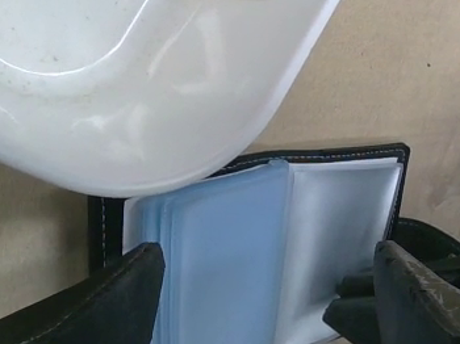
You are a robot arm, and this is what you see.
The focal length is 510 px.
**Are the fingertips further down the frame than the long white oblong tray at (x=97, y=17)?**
Yes.

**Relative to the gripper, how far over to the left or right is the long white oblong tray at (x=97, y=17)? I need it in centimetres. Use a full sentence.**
For the fingers to line up with the long white oblong tray at (x=97, y=17), the hand should shift 5.1 centimetres to the left.

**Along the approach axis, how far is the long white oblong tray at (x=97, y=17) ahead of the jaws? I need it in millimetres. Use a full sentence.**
Projected onto the approach axis, the distance from the fingertips to the long white oblong tray at (x=97, y=17) comes to 55 millimetres.

